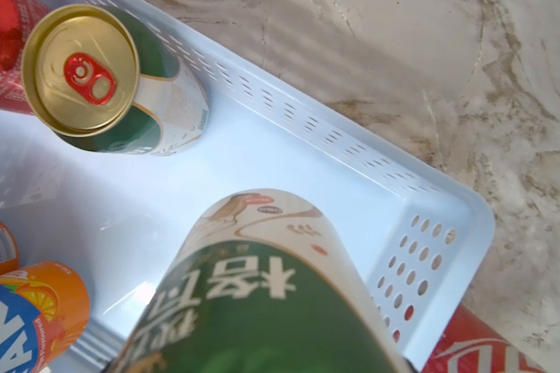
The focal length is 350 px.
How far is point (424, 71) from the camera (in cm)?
25.2
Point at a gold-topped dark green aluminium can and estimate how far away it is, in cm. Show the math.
Position in the image: (113, 92)
Edges: (61, 138), (158, 40)
Apparent span = √((158 − 61)² + (138 − 40)²) = 138 px
True span ≈ 6.0 cm
Depth = focal length × true span / apparent span = 350 × 6.0 / 138 = 15.2 cm
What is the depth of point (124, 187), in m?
0.270
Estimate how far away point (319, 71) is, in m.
0.258
